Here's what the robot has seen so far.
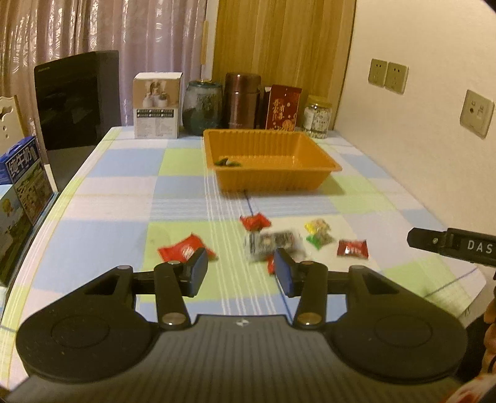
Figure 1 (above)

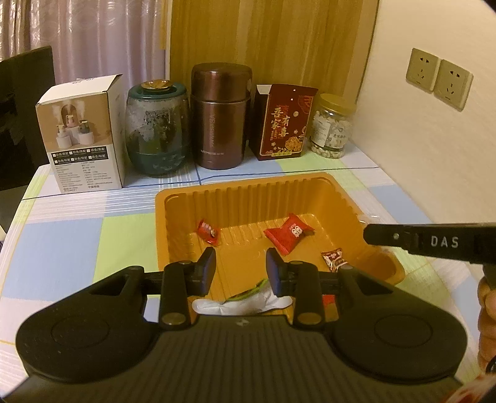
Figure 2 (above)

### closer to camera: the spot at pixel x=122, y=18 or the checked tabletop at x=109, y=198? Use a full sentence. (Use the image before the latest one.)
In the depth comparison of the spot at pixel x=122, y=18 and the checked tabletop at x=109, y=198, the closer one is the checked tabletop at x=109, y=198.

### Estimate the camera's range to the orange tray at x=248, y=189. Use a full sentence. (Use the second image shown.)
As far as I can tell, the orange tray at x=248, y=189 is 32.4 centimetres from the camera.

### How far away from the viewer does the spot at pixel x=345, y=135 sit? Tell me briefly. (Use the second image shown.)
The depth of the spot at pixel x=345, y=135 is 49.2 centimetres.

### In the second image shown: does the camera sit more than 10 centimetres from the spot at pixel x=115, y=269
Yep

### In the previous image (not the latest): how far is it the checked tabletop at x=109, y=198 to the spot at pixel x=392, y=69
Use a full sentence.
The actual distance between the checked tabletop at x=109, y=198 and the spot at pixel x=392, y=69 is close to 81.9 centimetres.

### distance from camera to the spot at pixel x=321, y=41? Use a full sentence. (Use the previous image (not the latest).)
The distance from the camera to the spot at pixel x=321, y=41 is 65.6 centimetres.

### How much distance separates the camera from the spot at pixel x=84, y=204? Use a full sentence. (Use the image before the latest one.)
The spot at pixel x=84, y=204 lies at roughly 36.0 centimetres from the camera.

